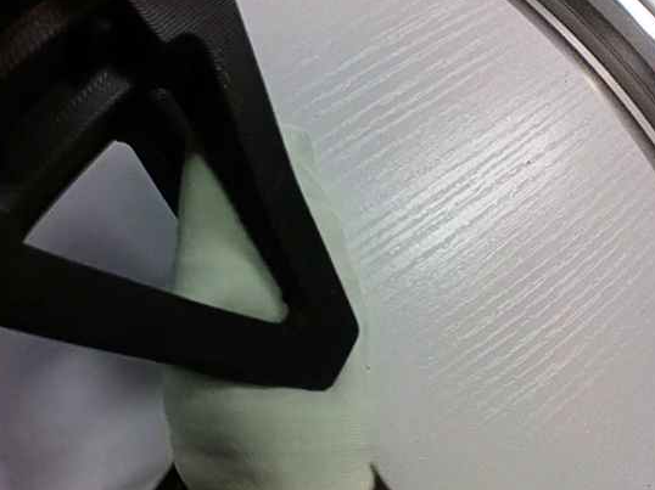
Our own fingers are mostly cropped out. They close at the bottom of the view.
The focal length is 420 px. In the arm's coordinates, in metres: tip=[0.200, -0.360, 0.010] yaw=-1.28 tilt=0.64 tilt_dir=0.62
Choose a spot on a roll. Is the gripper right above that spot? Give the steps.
Roll: at (270, 463)
Spot straight below the gripper: (269, 474)
Error right in the image ≈ 0.007 m
Error up in the image ≈ 0.013 m
Image right, in the arm's axes = (cos(yaw), sin(yaw)) = (cos(-1.28), sin(-1.28)) = (0.287, -0.958)
Image up, in the arm's axes = (-sin(yaw), cos(yaw)) = (0.958, 0.287)
Move = error right * image right + error up * image up = 0.007 * (0.287, -0.958) + 0.013 * (0.958, 0.287) = (0.014, -0.003) m
Goal = tip + move = (0.200, -0.360) + (0.014, -0.003) = (0.214, -0.363) m
Length of the move = sqrt(0.014^2 + (-0.003)^2) = 0.014 m
Lined up (within 0.02 m)? 0.014 < 0.02, so yes
